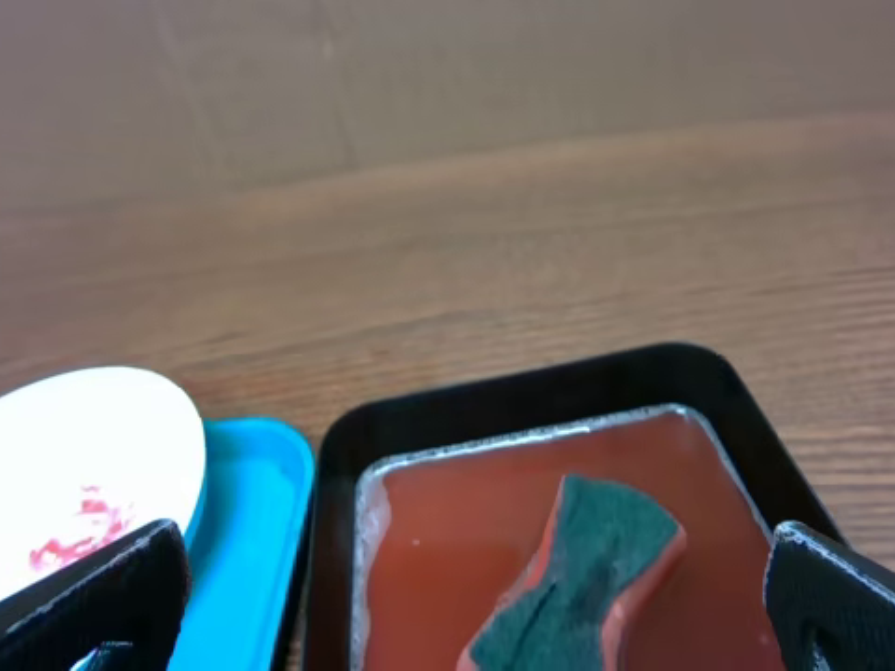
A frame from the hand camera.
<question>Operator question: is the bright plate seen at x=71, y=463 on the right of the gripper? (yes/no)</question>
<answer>No.</answer>
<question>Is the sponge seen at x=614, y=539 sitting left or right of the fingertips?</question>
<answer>Right.</answer>
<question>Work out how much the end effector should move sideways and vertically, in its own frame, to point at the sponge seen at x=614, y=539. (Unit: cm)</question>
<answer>Right 5.4 cm; down 9.8 cm.</answer>
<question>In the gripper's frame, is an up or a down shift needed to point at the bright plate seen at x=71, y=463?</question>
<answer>Down.</answer>
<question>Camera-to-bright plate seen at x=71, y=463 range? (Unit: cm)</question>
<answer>~31.9 cm.</answer>
